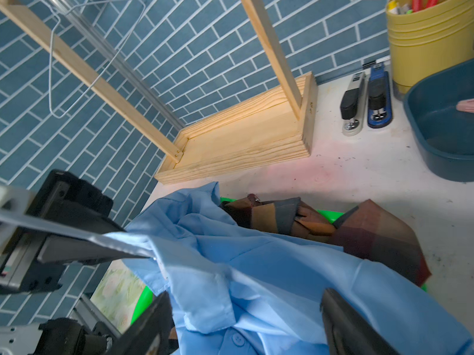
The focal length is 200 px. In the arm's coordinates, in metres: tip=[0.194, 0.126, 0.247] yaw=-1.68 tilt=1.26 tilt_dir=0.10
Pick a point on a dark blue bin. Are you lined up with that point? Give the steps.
Dark blue bin: at (471, 145)
Going straight down, the gripper lands at: (349, 348)
Gap right in the image ≈ 0.235 m
Gap up in the image ≈ 0.206 m
Image right, in the arm's axes = (cos(yaw), sin(yaw)) = (cos(-1.68), sin(-1.68)) = (-0.109, -0.994)
Image up, in the arm's axes = (-sin(yaw), cos(yaw)) = (0.994, -0.109)
Move = gap right · image right + gap up · image up = 0.235 · (-0.109, -0.994) + 0.206 · (0.994, -0.109) = (0.179, -0.256) m
New position = tip + move = (0.194, 0.126) + (0.179, -0.256) = (0.373, -0.130) m
Distance to move = √(0.179² + (-0.256)²) = 0.312 m
Lined up (within 0.02 m)? 0.312 ≥ 0.02, so no
